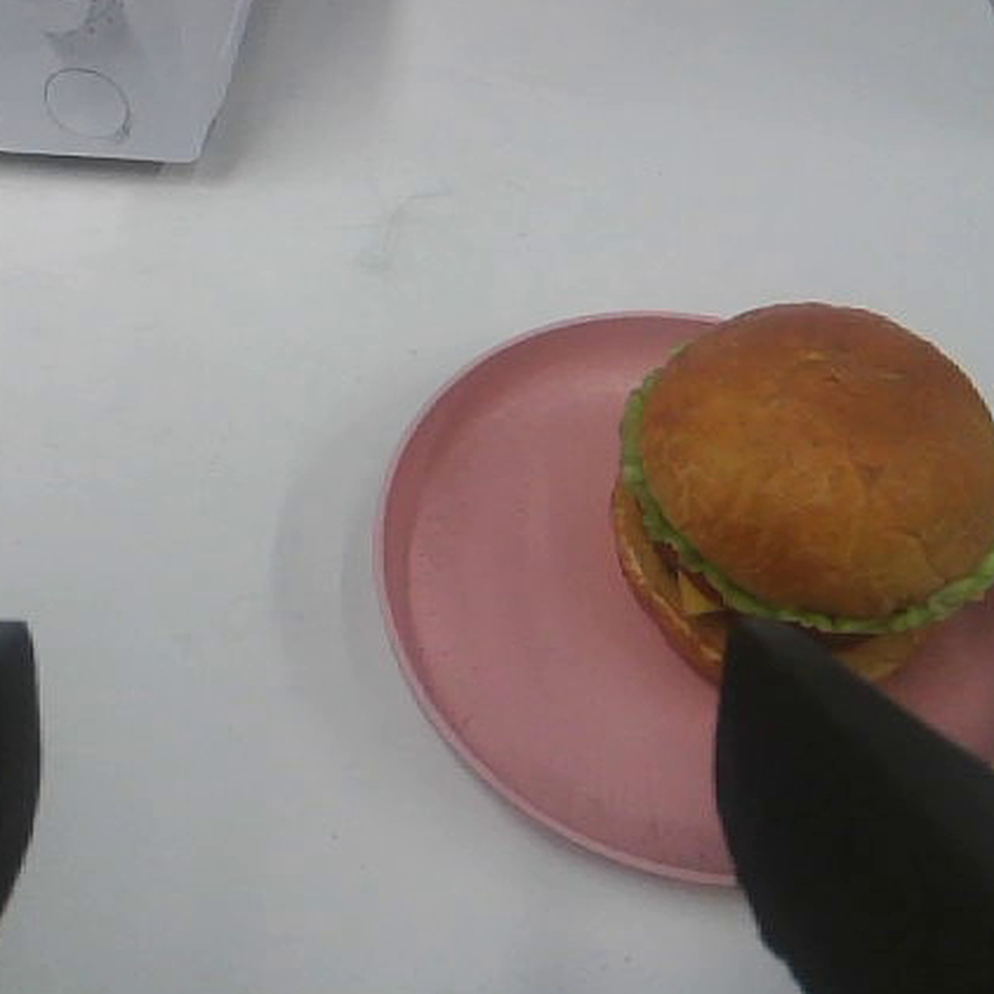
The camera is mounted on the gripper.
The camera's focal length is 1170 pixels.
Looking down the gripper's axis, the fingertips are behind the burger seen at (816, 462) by 183 mm.
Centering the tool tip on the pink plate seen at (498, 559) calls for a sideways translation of 46 mm right.
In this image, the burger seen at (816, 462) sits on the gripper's right.
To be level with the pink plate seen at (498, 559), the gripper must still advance 254 mm.
